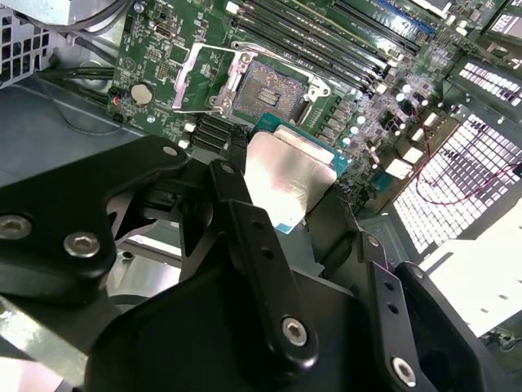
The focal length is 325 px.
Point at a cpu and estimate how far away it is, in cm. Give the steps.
Pixel: (285, 184)
Opposite edges: (250, 141), (319, 200)
Apparent size = sqrt((319 - 250)^2 + (200 - 141)^2) = 91 px
Actual size ≈ 4.2 cm
Depth = focal length * actual size / apparent size = 325 * 4.2 / 91 = 15.0 cm
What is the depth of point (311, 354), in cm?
6.1
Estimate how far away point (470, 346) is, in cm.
8.6
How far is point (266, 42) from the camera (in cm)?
28.6
